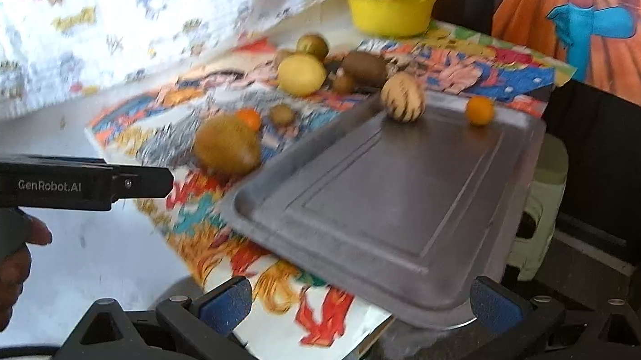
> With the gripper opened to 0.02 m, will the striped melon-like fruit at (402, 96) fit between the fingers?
no
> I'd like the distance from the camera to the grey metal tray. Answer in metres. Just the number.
0.263
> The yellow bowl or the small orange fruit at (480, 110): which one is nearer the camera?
small orange fruit
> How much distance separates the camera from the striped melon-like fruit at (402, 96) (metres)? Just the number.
0.339
